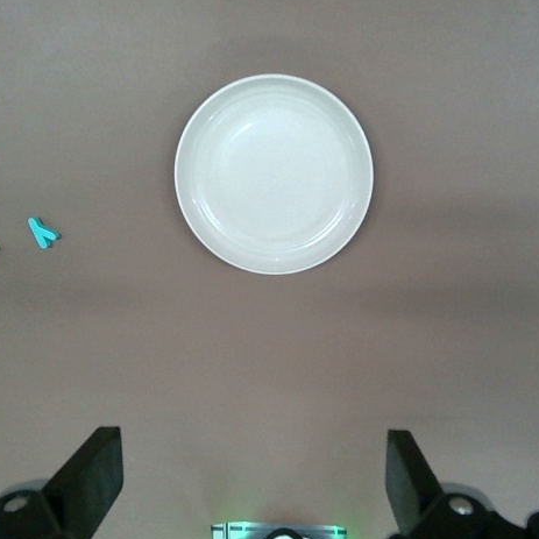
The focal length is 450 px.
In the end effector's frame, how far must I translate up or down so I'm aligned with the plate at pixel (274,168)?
Up: 0.134 m
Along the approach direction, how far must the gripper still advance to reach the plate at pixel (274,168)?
About 0.320 m
